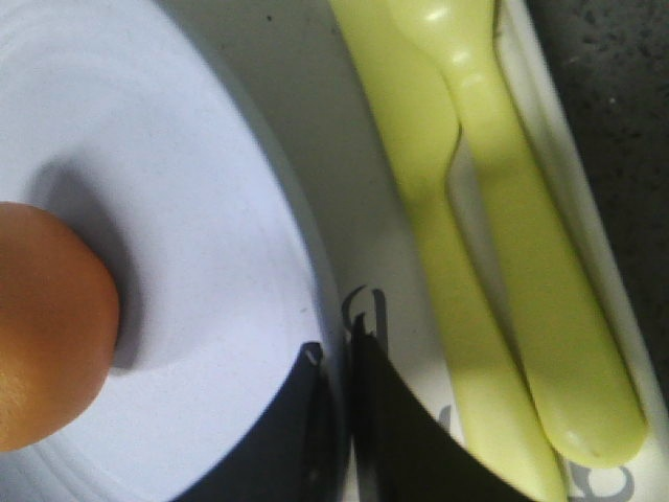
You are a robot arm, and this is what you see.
How far away does the spot at x=175, y=220 sit from the point where this was shot? Reply in plain English.
151 millimetres from the camera.
Camera distance of the spot at x=320, y=425? Reply in plain English.
About 81 millimetres from the camera.
Find the real distance, not the image one, between the spot at x=320, y=425 and the spot at x=391, y=261. Reply in plain English.
Roughly 75 millimetres.
How far away from the viewer does the spot at x=418, y=145 sit? Reply in plain English.
Roughly 137 millimetres from the viewpoint.
Say the depth of the spot at x=391, y=261. Reply in plain English.
Somewhere near 150 millimetres.
In this picture, how far from the camera is the spot at x=53, y=360? Reply in plain English.
Somewhere near 145 millimetres.
